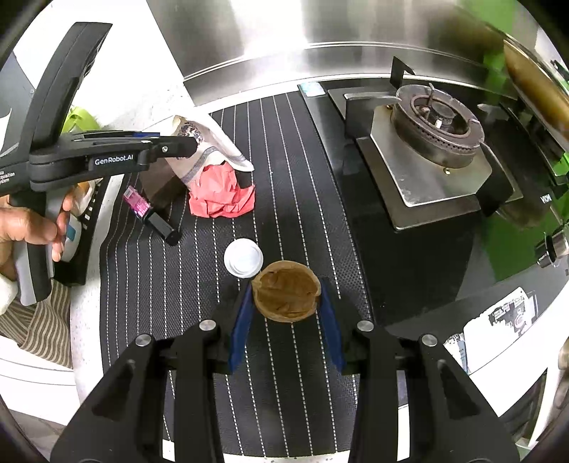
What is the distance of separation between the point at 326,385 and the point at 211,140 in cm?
22.5

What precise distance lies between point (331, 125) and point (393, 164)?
0.300ft

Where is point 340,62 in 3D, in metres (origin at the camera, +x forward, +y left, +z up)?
(0.277, -0.094, 0.282)

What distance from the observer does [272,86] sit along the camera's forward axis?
1.011 ft

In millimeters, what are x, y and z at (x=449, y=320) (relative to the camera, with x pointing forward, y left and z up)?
(131, -136, -74)

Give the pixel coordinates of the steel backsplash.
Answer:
(270, 39)

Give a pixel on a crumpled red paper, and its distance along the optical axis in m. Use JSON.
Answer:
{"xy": [224, 196], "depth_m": 0.180}

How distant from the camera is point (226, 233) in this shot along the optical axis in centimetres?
20.1

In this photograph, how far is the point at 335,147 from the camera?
22.2cm

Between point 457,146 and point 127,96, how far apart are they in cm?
49.5

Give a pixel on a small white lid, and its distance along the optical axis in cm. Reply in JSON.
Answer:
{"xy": [244, 257], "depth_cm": 17.8}

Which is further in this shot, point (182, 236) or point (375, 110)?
point (375, 110)

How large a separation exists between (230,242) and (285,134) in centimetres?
14.6

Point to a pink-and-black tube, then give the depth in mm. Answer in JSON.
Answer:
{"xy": [149, 214], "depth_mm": 202}

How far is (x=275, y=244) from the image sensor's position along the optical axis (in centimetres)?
19.0

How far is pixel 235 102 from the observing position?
302mm

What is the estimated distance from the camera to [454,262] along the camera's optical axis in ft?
0.487

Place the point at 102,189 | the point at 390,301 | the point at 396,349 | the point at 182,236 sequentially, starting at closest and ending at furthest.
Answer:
the point at 396,349
the point at 390,301
the point at 182,236
the point at 102,189

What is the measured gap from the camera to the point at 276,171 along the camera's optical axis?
223 mm

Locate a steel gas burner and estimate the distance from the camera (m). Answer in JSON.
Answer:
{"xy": [437, 125], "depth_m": 0.173}

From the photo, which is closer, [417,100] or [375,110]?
[417,100]

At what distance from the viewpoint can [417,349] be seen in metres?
0.062
